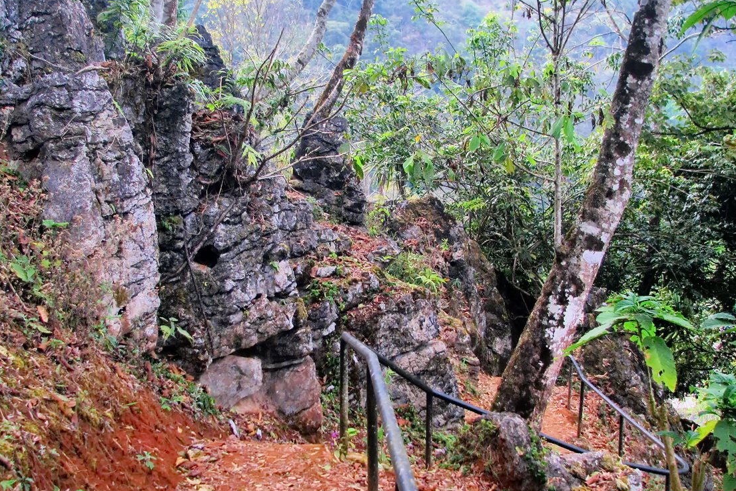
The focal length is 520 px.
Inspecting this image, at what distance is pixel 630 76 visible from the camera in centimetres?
454

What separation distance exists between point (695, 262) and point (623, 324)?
10228 mm

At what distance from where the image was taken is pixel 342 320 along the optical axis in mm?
6814

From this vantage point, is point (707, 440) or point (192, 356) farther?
point (192, 356)

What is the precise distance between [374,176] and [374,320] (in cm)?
553

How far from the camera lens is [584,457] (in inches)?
164

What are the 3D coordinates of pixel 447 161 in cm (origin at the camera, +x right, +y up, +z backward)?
(158, 167, -1036)

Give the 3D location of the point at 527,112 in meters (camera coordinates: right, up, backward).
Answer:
(2.22, 1.86, -7.32)

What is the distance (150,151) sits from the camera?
5.57 m

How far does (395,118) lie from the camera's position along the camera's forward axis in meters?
11.5

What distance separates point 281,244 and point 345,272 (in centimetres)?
116

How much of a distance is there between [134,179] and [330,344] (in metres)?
3.11

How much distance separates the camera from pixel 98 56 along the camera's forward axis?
225 inches

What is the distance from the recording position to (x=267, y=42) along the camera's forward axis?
17.6 meters

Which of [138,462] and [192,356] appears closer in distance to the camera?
[138,462]

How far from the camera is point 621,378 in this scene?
1011 cm

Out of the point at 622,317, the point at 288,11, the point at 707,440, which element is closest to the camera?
the point at 622,317

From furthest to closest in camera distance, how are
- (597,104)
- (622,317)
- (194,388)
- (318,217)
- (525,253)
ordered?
1. (525,253)
2. (318,217)
3. (597,104)
4. (194,388)
5. (622,317)

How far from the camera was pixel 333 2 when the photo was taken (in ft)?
23.7

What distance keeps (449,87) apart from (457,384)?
4713 millimetres

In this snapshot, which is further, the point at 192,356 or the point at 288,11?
the point at 288,11

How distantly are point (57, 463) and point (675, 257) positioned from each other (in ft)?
37.8

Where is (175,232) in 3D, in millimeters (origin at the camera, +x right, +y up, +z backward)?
(-2042, 135, -5478)
